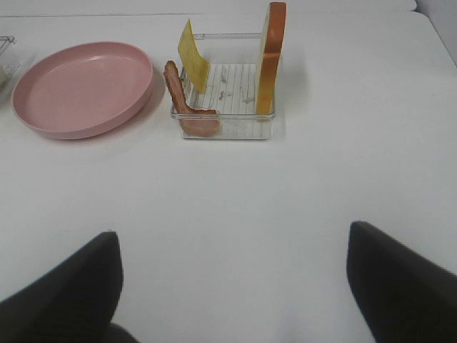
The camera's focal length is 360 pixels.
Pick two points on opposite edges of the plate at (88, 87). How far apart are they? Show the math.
Real size ≈ 20.1 cm
Edge pixels: (15, 113), (152, 68)
Size in the image = √((152 - 15)² + (113 - 68)²) = 144 px
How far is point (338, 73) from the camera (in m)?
0.560
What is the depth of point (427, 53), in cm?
57.8
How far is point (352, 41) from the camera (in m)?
0.613
